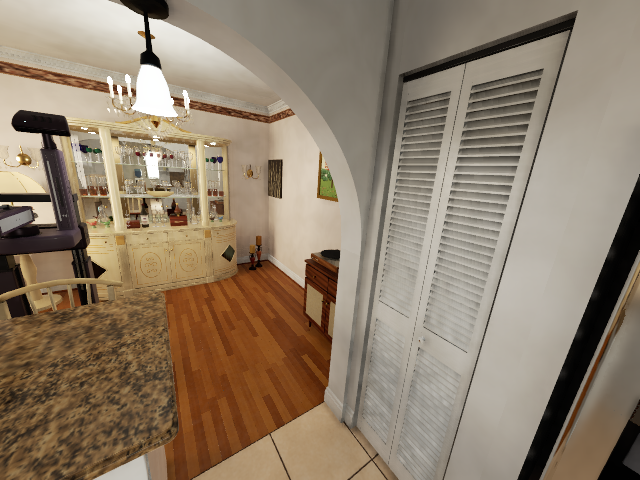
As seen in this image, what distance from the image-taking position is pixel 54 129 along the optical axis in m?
1.35

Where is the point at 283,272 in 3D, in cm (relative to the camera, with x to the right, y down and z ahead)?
(-61.1, 54.4, 397.3)

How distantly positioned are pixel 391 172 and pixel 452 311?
682 millimetres

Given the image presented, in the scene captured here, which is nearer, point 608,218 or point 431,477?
point 608,218

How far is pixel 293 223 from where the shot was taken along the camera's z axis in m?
3.56

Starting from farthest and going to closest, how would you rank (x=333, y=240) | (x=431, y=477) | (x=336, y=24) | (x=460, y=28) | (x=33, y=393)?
1. (x=333, y=240)
2. (x=431, y=477)
3. (x=336, y=24)
4. (x=460, y=28)
5. (x=33, y=393)

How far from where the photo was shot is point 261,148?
3945 millimetres

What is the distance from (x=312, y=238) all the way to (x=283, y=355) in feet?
4.85

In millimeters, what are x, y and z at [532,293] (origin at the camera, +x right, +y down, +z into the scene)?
(664, 167, 742)

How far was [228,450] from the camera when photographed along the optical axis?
4.654ft

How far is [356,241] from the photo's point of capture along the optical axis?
4.371ft

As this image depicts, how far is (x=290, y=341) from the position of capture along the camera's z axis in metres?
2.38

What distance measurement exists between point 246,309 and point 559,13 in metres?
3.07

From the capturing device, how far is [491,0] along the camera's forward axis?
75.6 centimetres

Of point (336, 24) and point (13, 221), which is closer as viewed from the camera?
point (336, 24)

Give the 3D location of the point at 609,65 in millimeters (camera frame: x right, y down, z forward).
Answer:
(706, -425, 579)

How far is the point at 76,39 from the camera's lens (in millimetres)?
2062

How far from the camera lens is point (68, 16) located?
1737 mm

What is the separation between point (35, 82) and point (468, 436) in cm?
457.7

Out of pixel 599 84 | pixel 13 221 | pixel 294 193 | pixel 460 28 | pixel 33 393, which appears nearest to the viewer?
pixel 599 84

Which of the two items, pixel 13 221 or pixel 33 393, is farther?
pixel 13 221

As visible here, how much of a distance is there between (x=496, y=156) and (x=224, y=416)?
2.10 meters

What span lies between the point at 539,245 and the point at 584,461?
1.891ft
